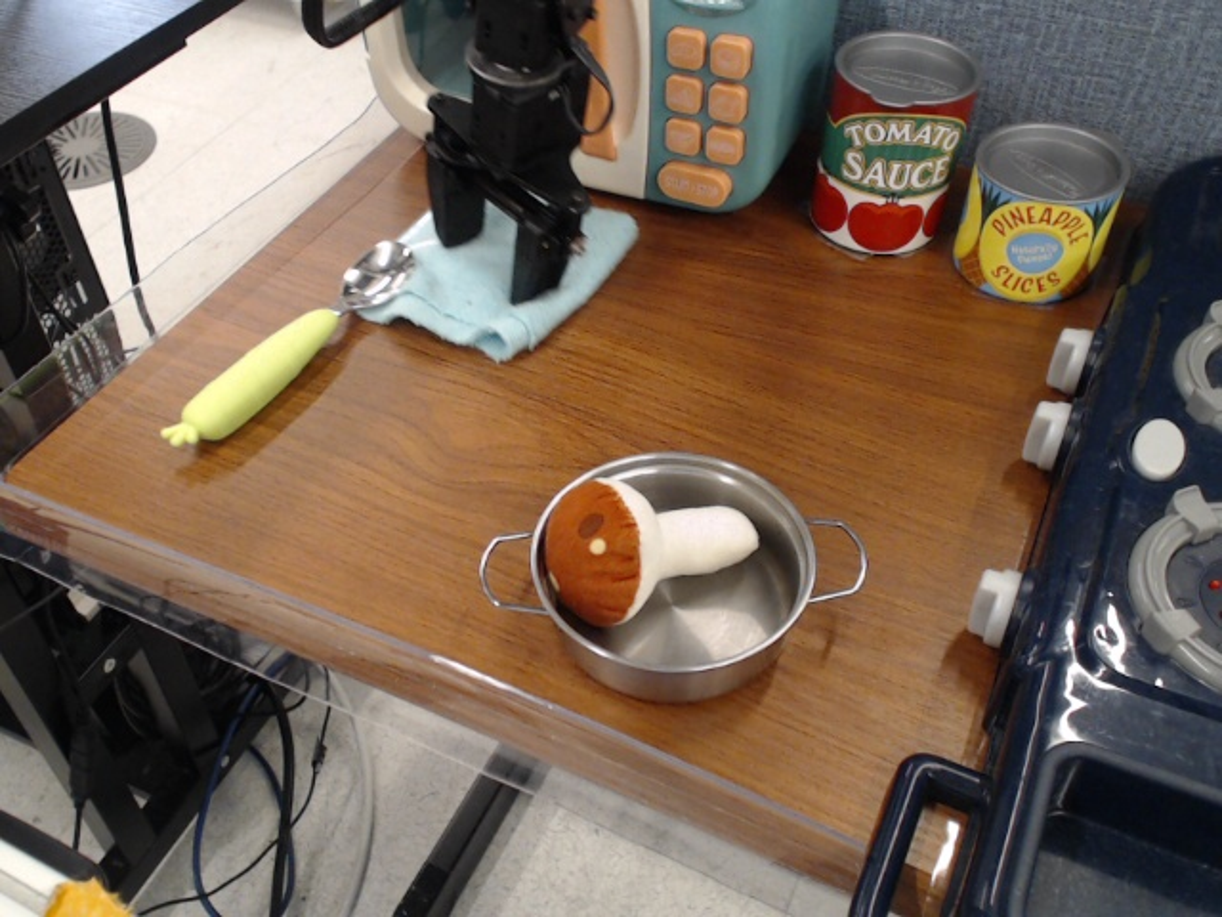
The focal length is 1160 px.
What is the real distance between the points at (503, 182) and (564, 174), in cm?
3.5
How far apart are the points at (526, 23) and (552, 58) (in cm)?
3.0
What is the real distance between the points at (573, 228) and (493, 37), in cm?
8.7
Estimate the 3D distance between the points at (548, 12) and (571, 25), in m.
0.013
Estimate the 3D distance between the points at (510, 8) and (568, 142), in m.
0.079
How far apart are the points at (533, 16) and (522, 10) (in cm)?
0.5
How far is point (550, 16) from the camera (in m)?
0.468
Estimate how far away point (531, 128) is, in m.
0.502
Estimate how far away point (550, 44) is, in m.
0.479
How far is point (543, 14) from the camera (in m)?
0.459
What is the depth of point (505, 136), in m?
0.500
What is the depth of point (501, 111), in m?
0.494
